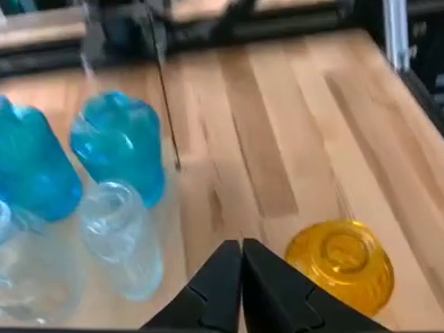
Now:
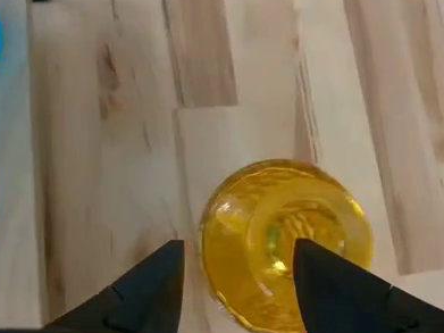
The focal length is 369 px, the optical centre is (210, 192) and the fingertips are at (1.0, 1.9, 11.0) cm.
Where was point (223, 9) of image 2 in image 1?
[282, 163]
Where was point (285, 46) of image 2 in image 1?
[325, 177]
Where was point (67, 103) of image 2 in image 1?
[193, 224]
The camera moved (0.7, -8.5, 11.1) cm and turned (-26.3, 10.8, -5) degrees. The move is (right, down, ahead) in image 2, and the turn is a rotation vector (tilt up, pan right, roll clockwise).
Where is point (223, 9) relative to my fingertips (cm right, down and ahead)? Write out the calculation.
In image 1: (282, 163)
Lens distortion: small
With the camera's turn undone = (282, 163) rotated by (26.3, -10.8, 5) degrees = (227, -21)
Parallax in y = -21 - 9 = -30 px
Pixels from centre = -21 - 192 = -213 px
Depth = (focal length * move down - pixels from centre * move ahead) / parallax = (369 * (-8.5) - (-213) * 11.1) / (-30) = (-3136.5 - (-2364.3)) / (-30) = -772.2 / (-30) = 25.7 cm
Right of the camera = (x - centre x) * depth / focal length = (223 - 210) * 25.7 / 369 = 0.9 cm
Down from the camera = (y - centre y) * depth / focal length = (9 - 192) * 25.7 / 369 = -12.7 cm
From the fingertips = (right, down, depth) - fingertips = (0.9, -12.7, 25.7) - (1.0, 1.9, 11.0) = (-0.1, -14.6, 14.7) cm
Between the fingers? no
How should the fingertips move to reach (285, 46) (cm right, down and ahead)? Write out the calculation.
In image 1: (325, 177)
Lens distortion: small
With the camera's turn undone = (325, 177) rotated by (26.3, -10.8, 5) degrees = (270, 4)
Parallax in y = 4 - 46 = -42 px
Pixels from centre = 4 - 192 = -188 px
Depth = (focal length * move down - pixels from centre * move ahead) / parallax = (369 * (-8.5) - (-188) * 11.1) / (-42) = (-3136.5 - (-2086.8)) / (-42) = -1049.7 / (-42) = 25.0 cm
Right of the camera = (x - centre x) * depth / focal length = (285 - 210) * 25.0 / 369 = 5.1 cm
Down from the camera = (y - centre y) * depth / focal length = (46 - 192) * 25.0 / 369 = -9.9 cm
From the fingertips = (right, down, depth) - fingertips = (5.1, -9.9, 25.0) - (1.0, 1.9, 11.0) = (4.1, -11.8, 14.0) cm
Between the fingers? no
